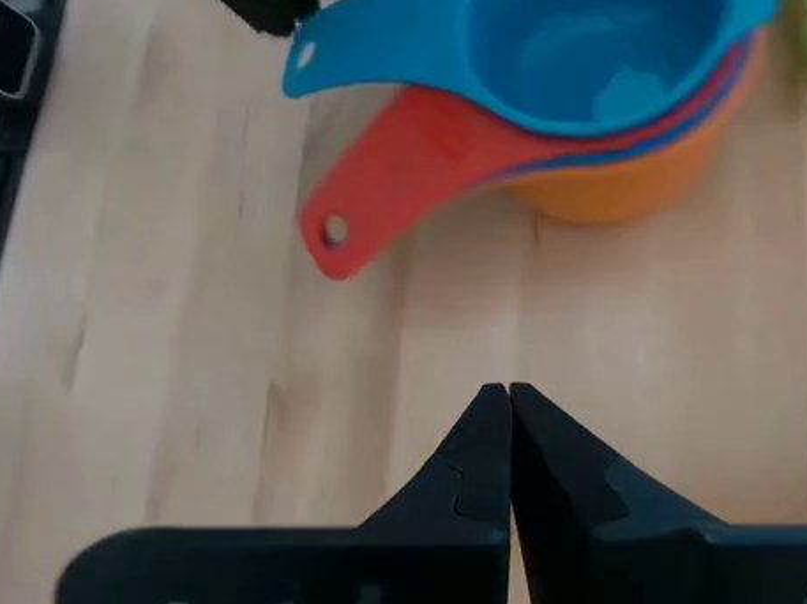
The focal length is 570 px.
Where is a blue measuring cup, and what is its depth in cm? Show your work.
Pixel: (578, 57)
Opposite edges: (286, 61), (717, 61)
Apparent size = 717 − 286 = 431 px
Real size ≈ 12.4 cm
Depth = focal length × real size / apparent size = 570 × 12.4 / 431 = 16.4 cm
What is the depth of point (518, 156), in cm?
14.5
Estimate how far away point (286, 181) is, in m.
0.234
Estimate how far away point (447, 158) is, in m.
0.151
